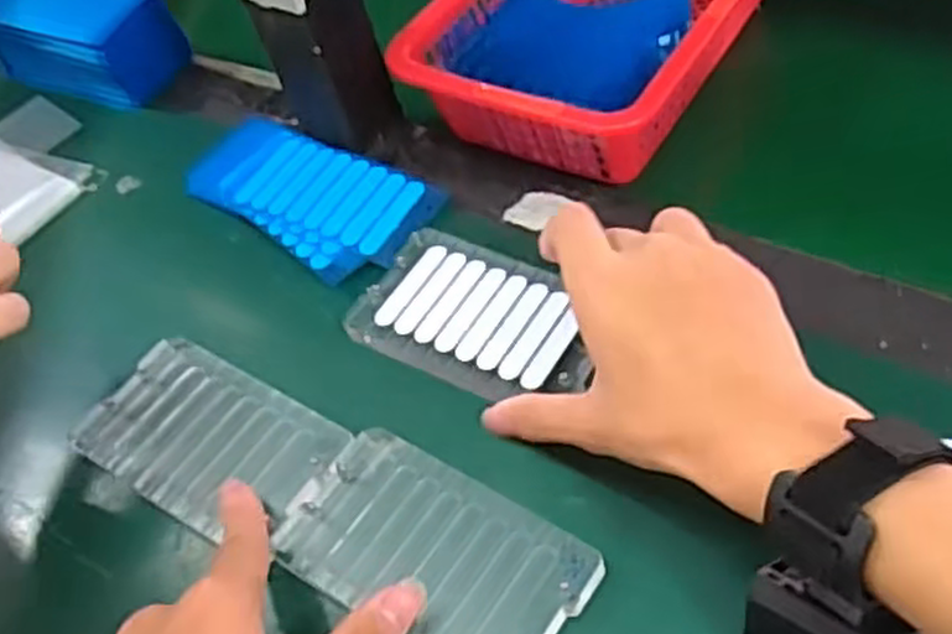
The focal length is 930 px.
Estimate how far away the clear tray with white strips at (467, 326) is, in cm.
43.8
